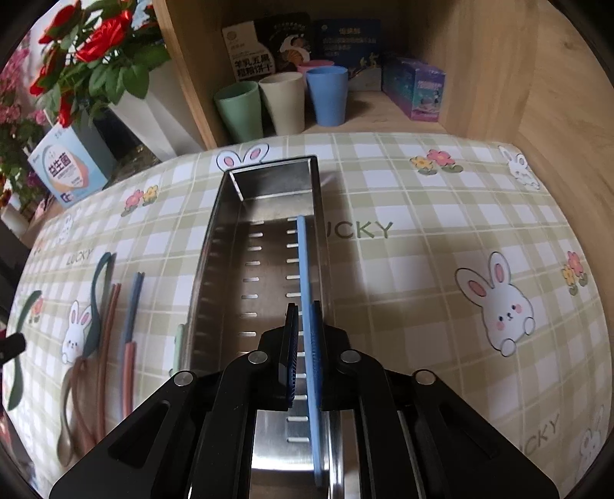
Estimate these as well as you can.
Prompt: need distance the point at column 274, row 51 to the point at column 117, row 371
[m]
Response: 0.564

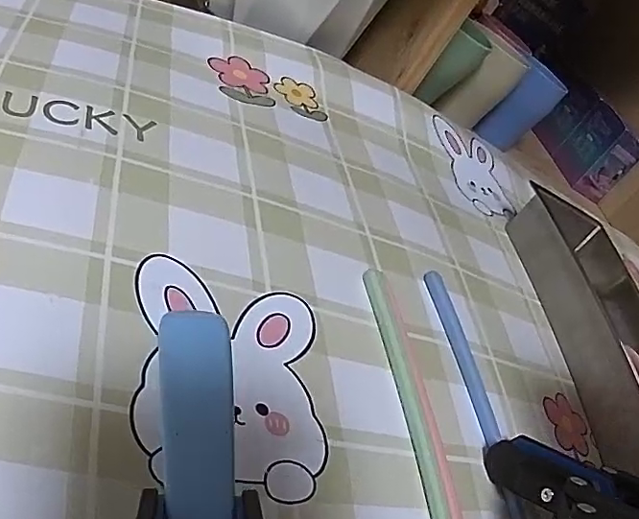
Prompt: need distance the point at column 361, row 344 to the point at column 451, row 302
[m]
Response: 0.074

